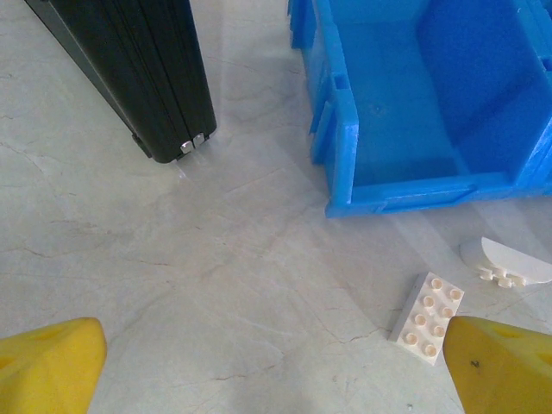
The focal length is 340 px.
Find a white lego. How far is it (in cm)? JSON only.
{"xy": [432, 304], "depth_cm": 26.3}
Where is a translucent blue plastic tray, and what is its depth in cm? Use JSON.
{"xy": [429, 90], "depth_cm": 34.5}
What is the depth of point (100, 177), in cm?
30.9
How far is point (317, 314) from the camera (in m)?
0.278
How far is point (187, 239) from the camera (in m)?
0.294
